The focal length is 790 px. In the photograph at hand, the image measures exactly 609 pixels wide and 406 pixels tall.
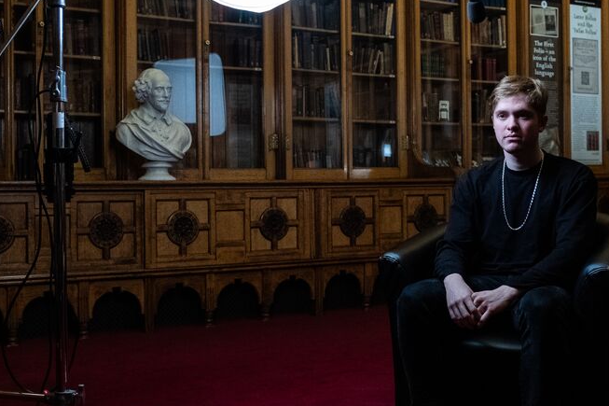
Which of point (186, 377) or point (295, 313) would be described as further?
point (295, 313)

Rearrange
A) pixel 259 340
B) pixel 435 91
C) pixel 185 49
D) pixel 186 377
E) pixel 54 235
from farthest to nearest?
pixel 435 91 → pixel 185 49 → pixel 259 340 → pixel 186 377 → pixel 54 235

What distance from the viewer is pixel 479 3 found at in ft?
5.07

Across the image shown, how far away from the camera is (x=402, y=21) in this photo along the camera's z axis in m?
5.59

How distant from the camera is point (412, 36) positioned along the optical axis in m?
5.61

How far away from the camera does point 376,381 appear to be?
10.7 ft

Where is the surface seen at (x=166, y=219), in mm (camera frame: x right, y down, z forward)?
(-794, 95, 4532)

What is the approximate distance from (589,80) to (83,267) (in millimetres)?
4406

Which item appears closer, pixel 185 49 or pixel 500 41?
pixel 185 49

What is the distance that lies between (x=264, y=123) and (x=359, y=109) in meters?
0.77

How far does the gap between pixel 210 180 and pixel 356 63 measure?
1.49 m

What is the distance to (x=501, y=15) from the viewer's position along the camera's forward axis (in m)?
6.10

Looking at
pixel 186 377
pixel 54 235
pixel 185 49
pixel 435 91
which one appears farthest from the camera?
pixel 435 91

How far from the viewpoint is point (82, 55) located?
4.64 m

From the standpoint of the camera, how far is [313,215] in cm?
497

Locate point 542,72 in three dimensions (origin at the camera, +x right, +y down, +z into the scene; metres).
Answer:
(1.90, -1.04, 6.24)

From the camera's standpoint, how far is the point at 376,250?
5182mm

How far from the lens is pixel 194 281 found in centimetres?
465

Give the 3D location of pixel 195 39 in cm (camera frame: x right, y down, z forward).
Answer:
(-69, -103, 493)

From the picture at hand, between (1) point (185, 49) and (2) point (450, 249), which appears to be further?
(1) point (185, 49)

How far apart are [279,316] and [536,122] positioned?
289cm

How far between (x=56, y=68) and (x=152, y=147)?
8.38 ft

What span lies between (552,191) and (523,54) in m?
4.08
